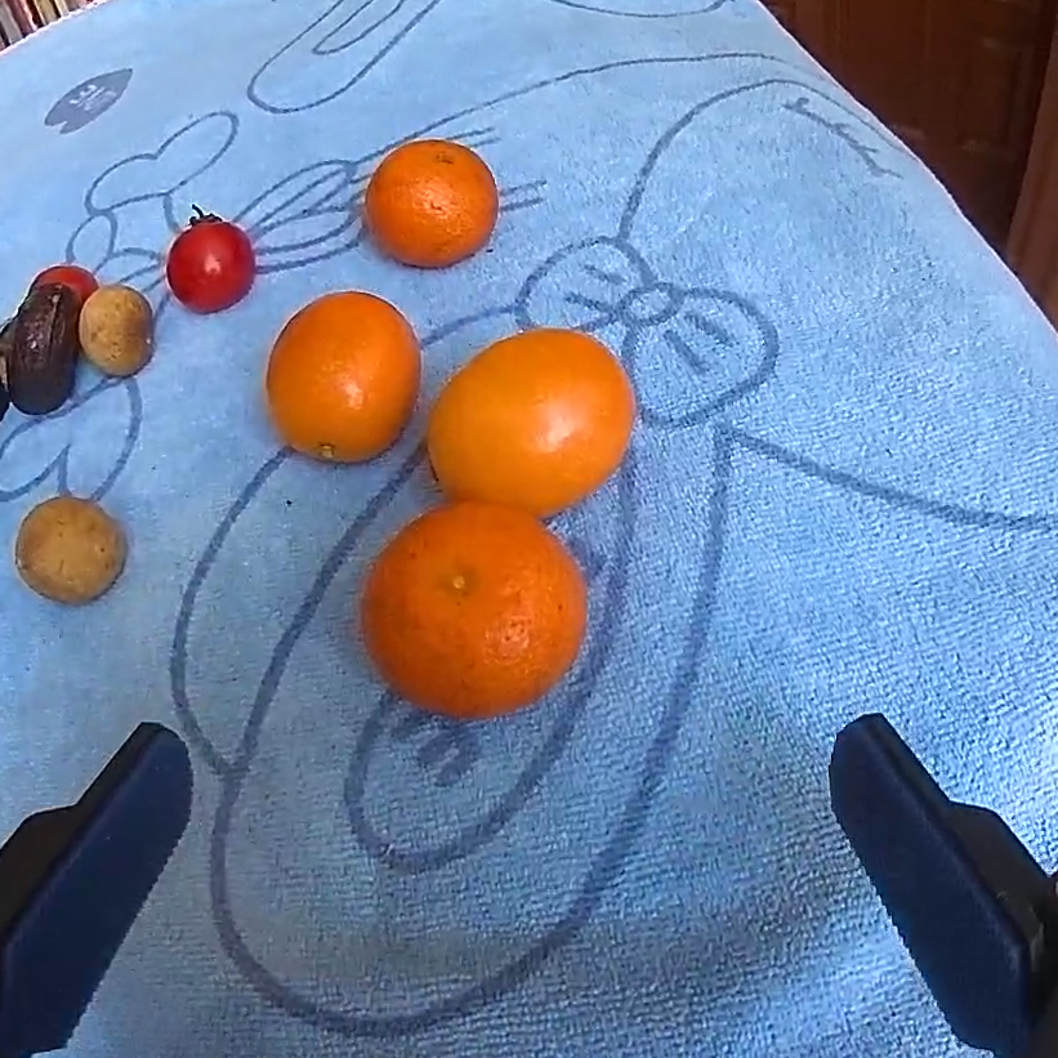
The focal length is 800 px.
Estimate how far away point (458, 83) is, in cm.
29.5
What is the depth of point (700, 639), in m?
0.144
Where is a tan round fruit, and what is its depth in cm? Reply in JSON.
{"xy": [67, 548], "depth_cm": 16.5}
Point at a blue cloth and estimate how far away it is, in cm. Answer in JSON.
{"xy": [548, 1013], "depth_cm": 10.8}
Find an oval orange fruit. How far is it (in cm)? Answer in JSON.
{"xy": [476, 601], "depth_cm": 12.7}
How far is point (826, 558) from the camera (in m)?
0.149
